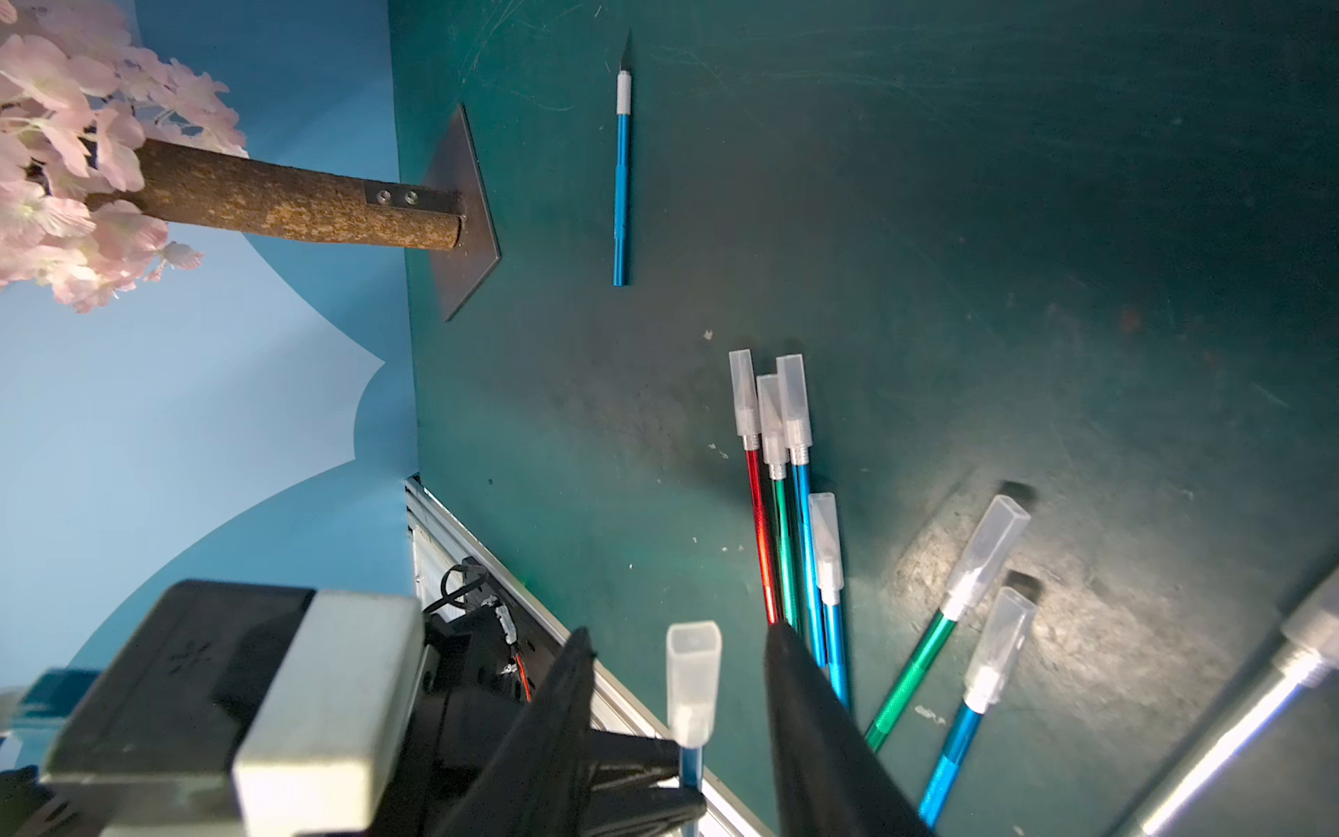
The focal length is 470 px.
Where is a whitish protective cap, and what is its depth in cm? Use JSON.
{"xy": [1001, 527], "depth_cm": 16.5}
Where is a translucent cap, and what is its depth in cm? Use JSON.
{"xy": [1006, 632], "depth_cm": 16.8}
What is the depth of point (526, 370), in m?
0.397
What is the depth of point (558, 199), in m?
0.337
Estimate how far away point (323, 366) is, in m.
0.575
